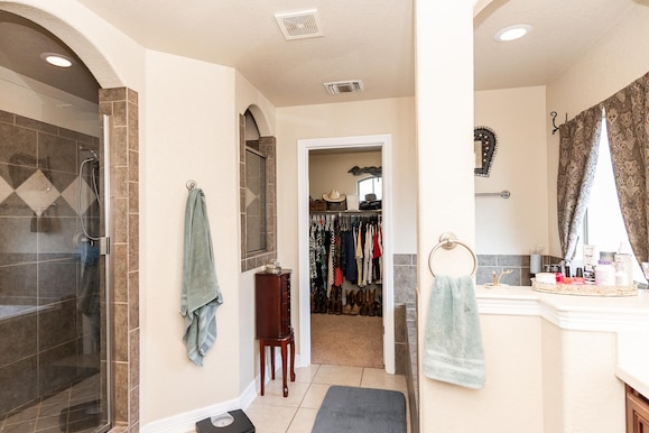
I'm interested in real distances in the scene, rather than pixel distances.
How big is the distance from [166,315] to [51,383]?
727mm

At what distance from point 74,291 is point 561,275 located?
2.61 m

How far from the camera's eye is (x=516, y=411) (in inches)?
54.7

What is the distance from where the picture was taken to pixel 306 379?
10.4ft

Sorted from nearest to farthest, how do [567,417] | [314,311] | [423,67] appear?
[567,417] → [423,67] → [314,311]

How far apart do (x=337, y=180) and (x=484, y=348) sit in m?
4.75

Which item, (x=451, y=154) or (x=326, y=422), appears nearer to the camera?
(x=451, y=154)

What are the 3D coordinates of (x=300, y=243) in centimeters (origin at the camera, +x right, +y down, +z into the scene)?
(-23, 26, 341)

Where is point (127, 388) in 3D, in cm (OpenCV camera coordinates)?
(-117, 102, 206)

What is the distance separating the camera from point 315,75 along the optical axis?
2.81 m

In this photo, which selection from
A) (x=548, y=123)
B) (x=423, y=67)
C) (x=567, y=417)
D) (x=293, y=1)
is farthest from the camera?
(x=548, y=123)

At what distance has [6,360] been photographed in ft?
6.68

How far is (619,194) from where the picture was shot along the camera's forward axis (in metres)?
1.98

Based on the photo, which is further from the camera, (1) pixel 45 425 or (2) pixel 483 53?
(2) pixel 483 53

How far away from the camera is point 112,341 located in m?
2.08

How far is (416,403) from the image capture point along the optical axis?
1893 millimetres

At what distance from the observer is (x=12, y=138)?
213cm

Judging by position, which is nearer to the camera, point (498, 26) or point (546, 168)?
point (498, 26)

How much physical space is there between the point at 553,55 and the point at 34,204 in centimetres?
354

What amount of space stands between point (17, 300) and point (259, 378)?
1.81m

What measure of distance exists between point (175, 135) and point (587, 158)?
8.83 ft

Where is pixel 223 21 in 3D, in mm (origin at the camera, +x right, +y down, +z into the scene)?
(-573, -1100, 2021)

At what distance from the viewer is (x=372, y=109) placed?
337 cm
